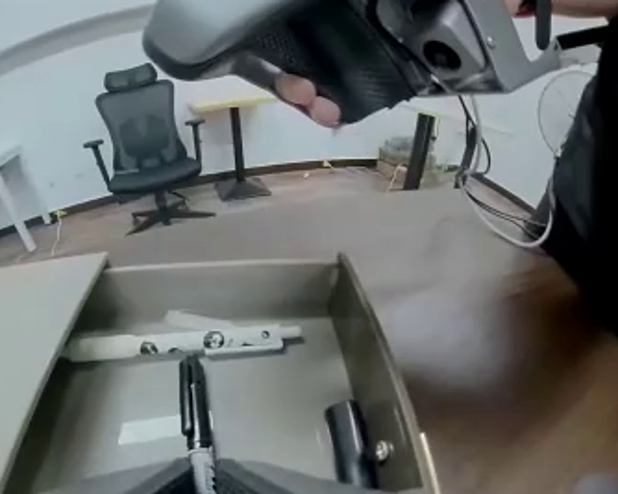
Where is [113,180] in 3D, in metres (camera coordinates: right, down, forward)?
(-1.000, -0.426, 1.293)

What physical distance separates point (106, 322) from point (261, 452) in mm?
118

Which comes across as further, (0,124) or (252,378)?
(0,124)

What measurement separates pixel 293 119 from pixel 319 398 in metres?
2.658

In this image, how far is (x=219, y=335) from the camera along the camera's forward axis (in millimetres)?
130

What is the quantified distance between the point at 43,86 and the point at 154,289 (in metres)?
2.477

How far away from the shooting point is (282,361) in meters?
0.134

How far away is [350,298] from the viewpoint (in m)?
0.145

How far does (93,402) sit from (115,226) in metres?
2.145

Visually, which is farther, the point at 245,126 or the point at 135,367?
the point at 245,126

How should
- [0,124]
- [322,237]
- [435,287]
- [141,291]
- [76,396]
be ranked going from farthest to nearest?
[0,124] > [322,237] > [435,287] > [141,291] > [76,396]

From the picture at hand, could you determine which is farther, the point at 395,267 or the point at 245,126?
the point at 245,126

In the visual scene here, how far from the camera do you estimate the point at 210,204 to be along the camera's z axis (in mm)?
2028

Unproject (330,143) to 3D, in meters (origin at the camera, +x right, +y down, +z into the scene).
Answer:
(0.227, -0.971, 2.803)

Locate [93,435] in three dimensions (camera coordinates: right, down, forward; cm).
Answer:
(-8.6, 7.8, 7.4)

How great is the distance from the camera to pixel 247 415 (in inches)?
4.12

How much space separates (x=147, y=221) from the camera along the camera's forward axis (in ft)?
5.372

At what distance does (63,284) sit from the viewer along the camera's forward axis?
0.100 metres

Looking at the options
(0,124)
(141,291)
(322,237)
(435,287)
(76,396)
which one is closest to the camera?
(76,396)

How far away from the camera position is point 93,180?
1.911 meters

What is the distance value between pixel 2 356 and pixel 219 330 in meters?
0.104

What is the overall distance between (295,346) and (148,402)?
0.081 meters

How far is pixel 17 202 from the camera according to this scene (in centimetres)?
156.0
